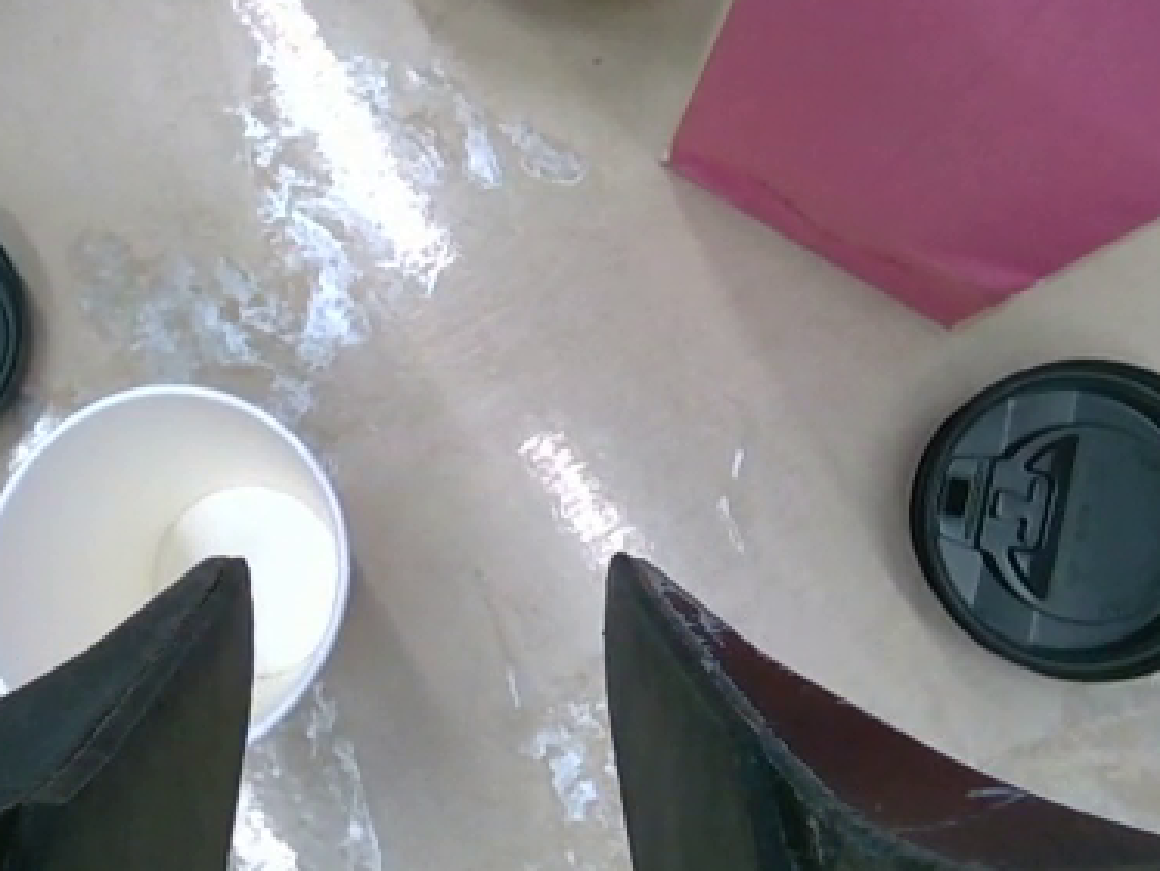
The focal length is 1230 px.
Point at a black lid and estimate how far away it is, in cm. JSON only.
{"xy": [1084, 525], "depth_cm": 35.6}
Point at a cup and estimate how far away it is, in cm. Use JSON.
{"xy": [159, 478], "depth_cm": 35.0}
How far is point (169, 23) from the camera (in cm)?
41.4
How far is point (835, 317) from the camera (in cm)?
38.9
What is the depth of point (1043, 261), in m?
0.309
